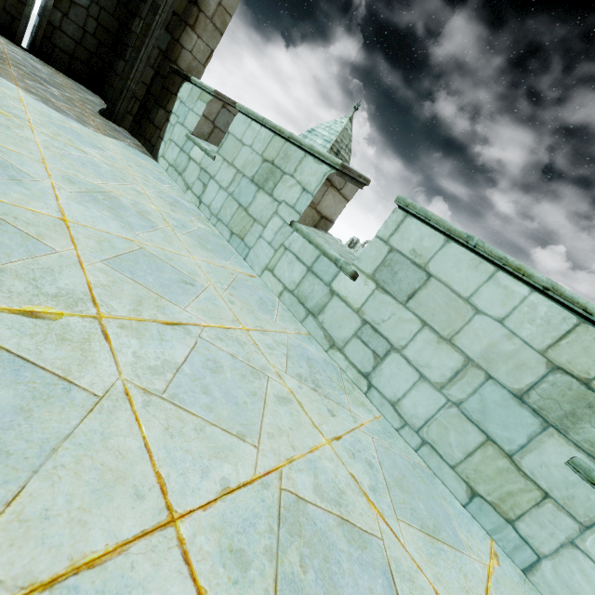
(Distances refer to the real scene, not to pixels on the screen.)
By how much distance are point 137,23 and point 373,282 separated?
31.3 ft

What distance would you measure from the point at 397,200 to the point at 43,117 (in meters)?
4.47

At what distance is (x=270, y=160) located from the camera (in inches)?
157

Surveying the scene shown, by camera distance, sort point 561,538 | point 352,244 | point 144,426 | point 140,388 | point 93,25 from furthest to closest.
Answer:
point 352,244, point 93,25, point 561,538, point 140,388, point 144,426

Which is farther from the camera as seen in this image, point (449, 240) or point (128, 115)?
point (128, 115)

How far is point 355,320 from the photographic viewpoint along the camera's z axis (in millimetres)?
2947

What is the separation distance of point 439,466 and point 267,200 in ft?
11.1

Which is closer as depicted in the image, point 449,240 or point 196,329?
point 196,329

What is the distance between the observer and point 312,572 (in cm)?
115

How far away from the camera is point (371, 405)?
8.83ft

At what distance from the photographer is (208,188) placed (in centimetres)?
469

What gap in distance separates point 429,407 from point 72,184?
12.0 ft

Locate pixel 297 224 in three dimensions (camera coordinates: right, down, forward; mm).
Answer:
(-6, -866, 3529)

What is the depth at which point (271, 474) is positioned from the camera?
1411mm

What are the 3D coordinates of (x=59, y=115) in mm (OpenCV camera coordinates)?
(-3434, -2628, 4301)

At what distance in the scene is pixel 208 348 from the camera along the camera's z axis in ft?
6.30

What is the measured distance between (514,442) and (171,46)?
828 centimetres

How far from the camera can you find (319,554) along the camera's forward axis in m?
1.23

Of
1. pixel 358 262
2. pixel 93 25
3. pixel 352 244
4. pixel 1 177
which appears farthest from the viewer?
pixel 352 244

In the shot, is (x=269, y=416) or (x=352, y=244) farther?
(x=352, y=244)

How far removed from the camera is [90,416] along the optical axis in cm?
112

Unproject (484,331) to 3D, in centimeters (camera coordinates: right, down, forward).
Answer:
(145, 26, 231)

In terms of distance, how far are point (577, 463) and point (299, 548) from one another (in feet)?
6.28
